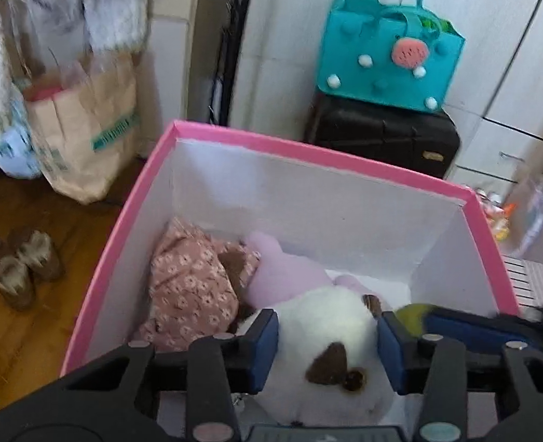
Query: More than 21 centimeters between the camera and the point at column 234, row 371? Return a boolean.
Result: False
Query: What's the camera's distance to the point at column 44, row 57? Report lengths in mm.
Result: 1075 millimeters or so.
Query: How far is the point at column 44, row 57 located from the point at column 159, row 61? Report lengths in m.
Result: Estimated: 0.451 meters.
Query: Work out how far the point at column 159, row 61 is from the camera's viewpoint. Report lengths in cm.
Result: Maybe 107.2 centimeters.
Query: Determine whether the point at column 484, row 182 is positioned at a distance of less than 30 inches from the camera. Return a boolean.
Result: False
